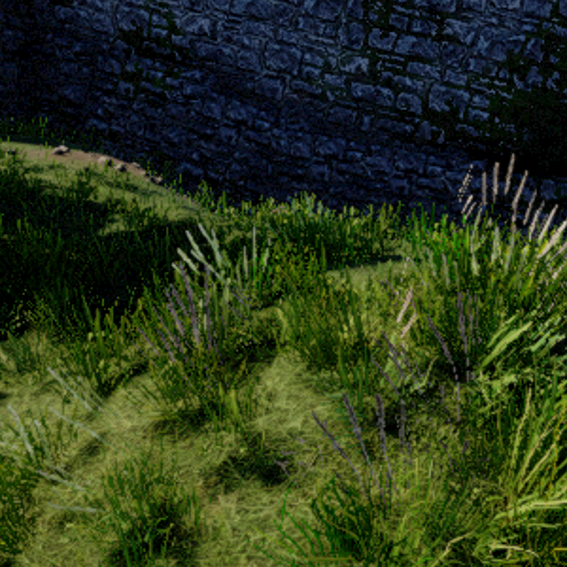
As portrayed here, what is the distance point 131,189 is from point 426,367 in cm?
1027

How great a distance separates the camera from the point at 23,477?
465 cm

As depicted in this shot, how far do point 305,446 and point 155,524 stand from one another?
1115 mm

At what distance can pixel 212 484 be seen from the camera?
4193mm

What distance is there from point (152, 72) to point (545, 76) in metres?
11.4

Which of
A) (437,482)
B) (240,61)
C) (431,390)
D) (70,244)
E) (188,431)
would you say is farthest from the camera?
(240,61)

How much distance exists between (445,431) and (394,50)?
50.8ft

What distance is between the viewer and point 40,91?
20349 millimetres

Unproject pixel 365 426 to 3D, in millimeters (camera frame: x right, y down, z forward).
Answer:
(582, 1009, 4208)

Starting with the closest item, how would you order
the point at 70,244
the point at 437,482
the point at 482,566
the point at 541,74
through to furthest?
1. the point at 482,566
2. the point at 437,482
3. the point at 70,244
4. the point at 541,74

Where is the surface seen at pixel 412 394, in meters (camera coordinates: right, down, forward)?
(0.96, 0.82, 4.41)

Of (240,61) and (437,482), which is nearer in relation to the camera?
(437,482)

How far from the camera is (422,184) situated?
17244mm

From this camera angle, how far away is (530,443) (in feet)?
12.3

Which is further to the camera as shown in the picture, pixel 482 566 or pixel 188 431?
pixel 188 431

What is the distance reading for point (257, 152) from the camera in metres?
18.5

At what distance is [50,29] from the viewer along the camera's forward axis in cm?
2011

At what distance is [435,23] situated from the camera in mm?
16661

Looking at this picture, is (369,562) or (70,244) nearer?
(369,562)

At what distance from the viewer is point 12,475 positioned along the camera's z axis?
4.61m

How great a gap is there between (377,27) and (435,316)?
1459 centimetres

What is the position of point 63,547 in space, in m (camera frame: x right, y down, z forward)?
(-1.55, 1.86, 4.23)

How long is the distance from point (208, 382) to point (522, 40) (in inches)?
595
